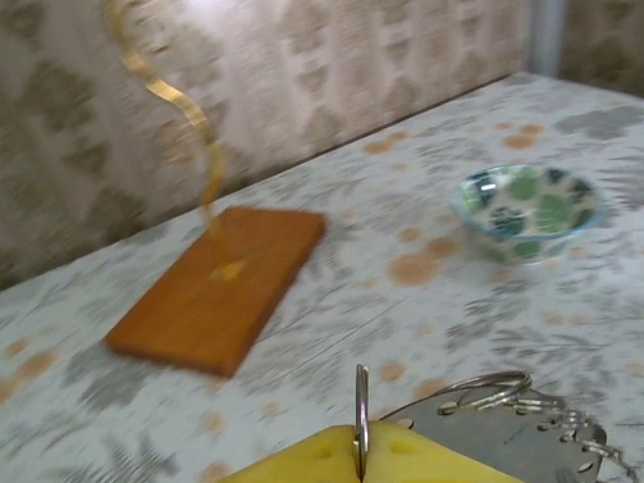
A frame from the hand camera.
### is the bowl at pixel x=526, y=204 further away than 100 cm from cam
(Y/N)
N

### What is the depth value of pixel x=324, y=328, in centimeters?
40.9

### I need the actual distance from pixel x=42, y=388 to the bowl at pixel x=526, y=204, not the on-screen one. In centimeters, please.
45.1

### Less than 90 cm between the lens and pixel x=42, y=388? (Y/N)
Y

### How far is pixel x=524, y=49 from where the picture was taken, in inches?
32.9

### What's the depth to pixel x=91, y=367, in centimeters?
41.8

